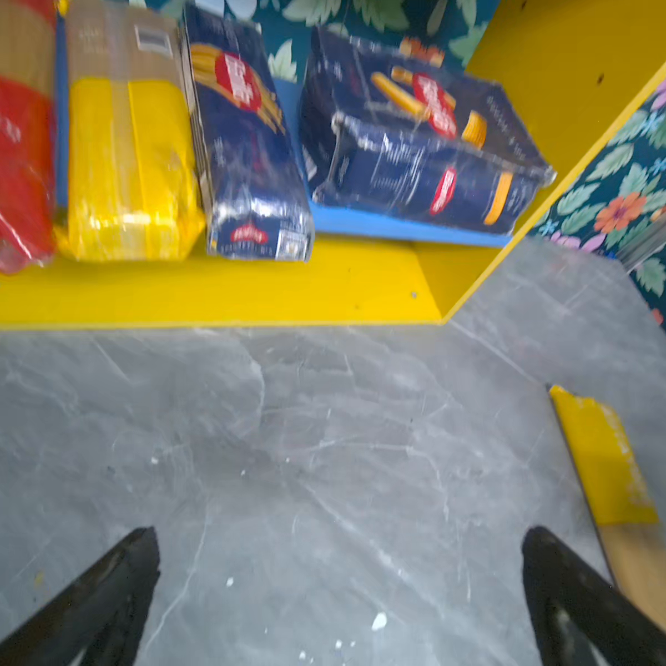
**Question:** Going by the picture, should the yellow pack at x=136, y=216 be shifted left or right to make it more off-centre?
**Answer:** left

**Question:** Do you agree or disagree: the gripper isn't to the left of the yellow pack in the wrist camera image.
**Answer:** agree

